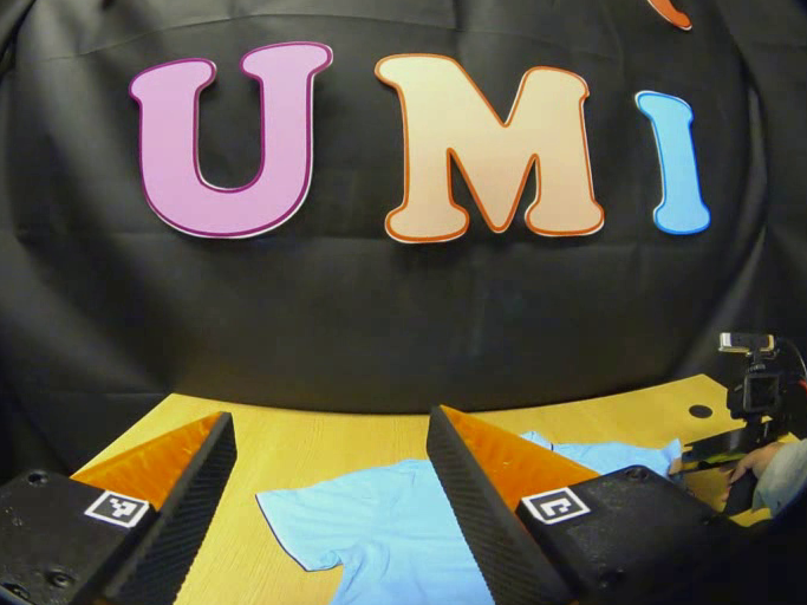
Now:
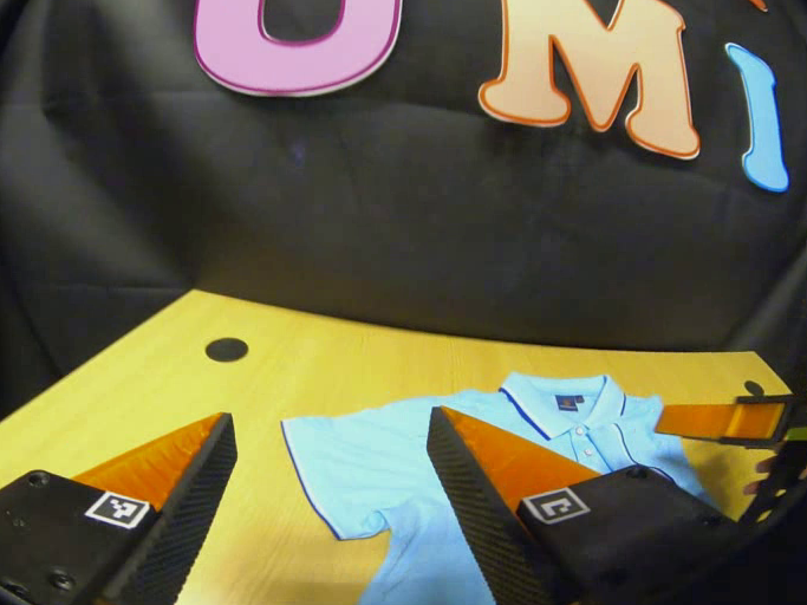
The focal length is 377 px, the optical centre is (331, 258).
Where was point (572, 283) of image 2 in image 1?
[494, 359]
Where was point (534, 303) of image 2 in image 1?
[463, 380]
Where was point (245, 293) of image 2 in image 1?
[216, 395]
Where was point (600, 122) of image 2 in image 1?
[499, 224]
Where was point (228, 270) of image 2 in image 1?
[199, 376]
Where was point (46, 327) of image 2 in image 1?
[46, 426]
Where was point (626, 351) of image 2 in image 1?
[563, 403]
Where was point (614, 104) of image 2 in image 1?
[512, 203]
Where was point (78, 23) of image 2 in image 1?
[36, 151]
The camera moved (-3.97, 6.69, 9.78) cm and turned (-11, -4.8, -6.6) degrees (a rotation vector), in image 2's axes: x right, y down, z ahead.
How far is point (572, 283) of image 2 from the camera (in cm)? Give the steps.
In image 1: (494, 359)
Lens distortion: too large to triangulate
Depth by eye: about 41.4 cm
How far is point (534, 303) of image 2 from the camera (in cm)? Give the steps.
In image 1: (463, 380)
Lens distortion: too large to triangulate
Depth by eye: about 43.9 cm
